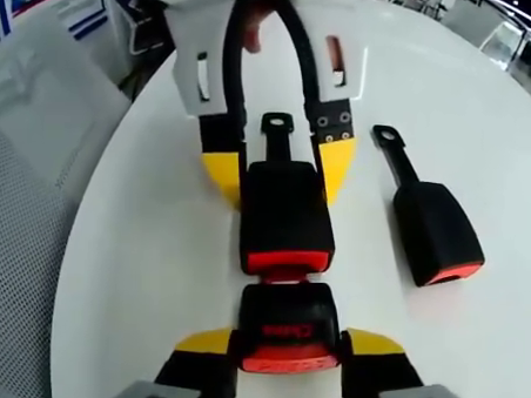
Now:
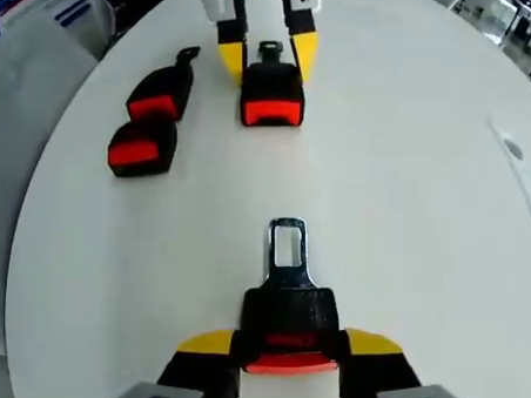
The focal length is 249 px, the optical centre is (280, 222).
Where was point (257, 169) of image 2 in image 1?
[425, 345]
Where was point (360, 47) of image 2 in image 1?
[460, 133]
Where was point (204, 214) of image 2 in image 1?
out of view
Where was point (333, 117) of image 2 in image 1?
hidden
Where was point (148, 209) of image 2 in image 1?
out of view
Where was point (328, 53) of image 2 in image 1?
[441, 145]
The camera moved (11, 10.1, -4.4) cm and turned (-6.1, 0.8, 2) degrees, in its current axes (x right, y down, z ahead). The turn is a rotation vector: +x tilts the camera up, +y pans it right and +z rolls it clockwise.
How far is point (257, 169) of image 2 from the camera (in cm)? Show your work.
Match in image 1: (425, 345)
Lens distortion: too large to triangulate
Estimated depth ≈ 17.9 cm
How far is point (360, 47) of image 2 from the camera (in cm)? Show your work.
Match in image 1: (460, 133)
Lens distortion: too large to triangulate
Estimated depth ≈ 27.6 cm
